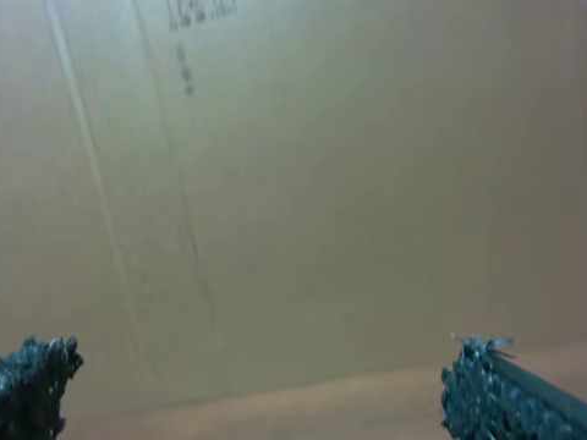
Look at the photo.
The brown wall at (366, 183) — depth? 62 cm
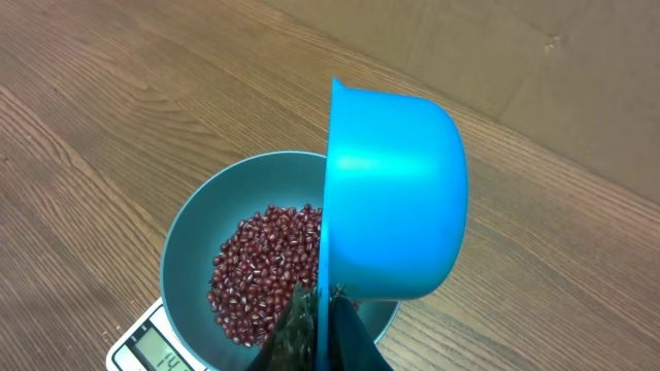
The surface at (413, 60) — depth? 47 cm
